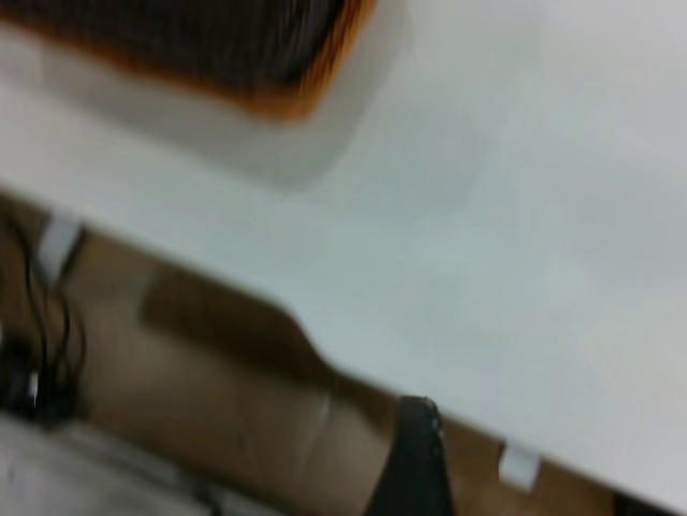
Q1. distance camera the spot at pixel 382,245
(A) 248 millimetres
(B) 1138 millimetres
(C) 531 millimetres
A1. (C) 531 millimetres

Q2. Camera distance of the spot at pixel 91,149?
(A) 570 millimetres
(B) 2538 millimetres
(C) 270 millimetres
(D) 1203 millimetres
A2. (A) 570 millimetres

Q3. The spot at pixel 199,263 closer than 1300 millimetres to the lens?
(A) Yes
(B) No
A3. (A) Yes

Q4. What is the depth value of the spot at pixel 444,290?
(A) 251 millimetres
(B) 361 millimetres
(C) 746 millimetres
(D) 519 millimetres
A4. (D) 519 millimetres

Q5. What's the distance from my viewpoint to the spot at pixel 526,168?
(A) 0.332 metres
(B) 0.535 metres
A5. (B) 0.535 metres

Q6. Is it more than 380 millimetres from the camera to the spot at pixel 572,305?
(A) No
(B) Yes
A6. (B) Yes

